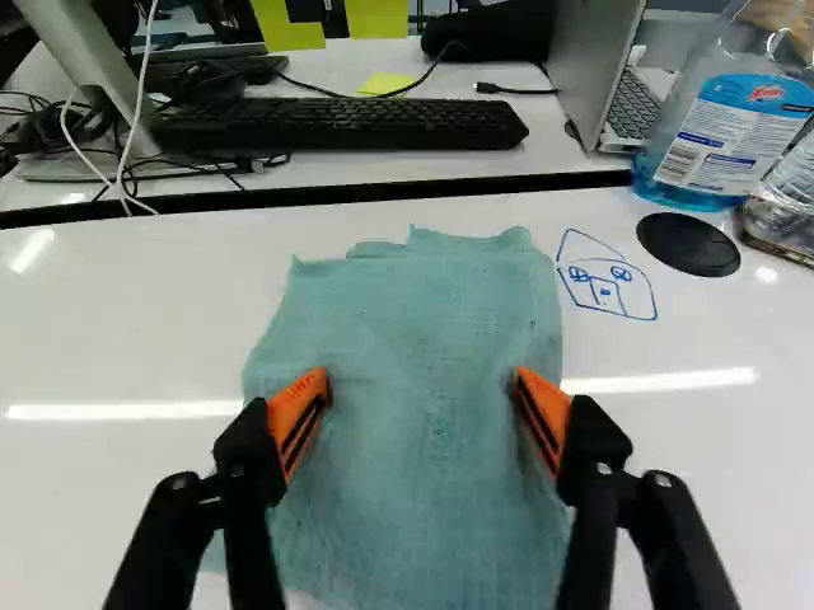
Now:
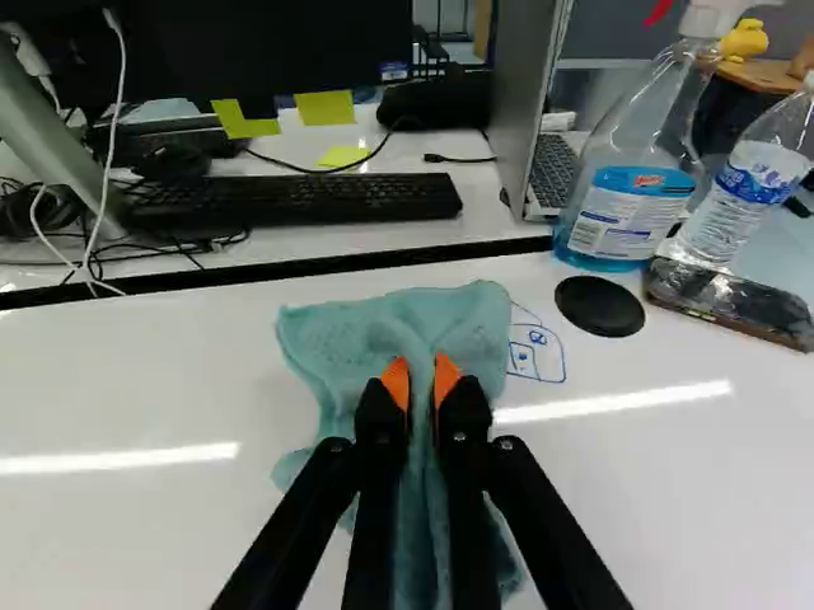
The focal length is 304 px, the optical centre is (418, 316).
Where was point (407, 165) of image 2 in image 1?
[458, 95]
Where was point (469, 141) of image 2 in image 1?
[526, 73]
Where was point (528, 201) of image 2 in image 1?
[603, 130]
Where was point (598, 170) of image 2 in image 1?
[708, 80]
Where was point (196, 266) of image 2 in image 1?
[237, 186]
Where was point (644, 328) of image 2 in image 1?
[740, 270]
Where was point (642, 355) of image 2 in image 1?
[741, 297]
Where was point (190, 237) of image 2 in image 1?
[229, 155]
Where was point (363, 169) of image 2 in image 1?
[409, 96]
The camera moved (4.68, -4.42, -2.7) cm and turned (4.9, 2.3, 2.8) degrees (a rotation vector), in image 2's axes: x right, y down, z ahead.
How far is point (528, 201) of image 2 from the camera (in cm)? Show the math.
Match in image 1: (603, 130)
Lens distortion: small
Without the rotation = (603, 130) rotated by (-4.9, -2.3, -2.8) degrees = (571, 160)
Shift in x = 571 - 528 = 43 px
Pixels from centre = 571 - 418 = 153 px
Depth = (focal length * move right - pixels from centre * move ahead) / shift = (304 * 4.68 - 153 * (-2.7)) / 43 = (1422.72 - (-413.1)) / 43 = 1835.82 / 43 = 42.7 cm
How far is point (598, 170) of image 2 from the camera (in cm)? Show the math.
Match in image 1: (708, 80)
Lens distortion: too large to triangulate
Depth ~ 29.4 cm
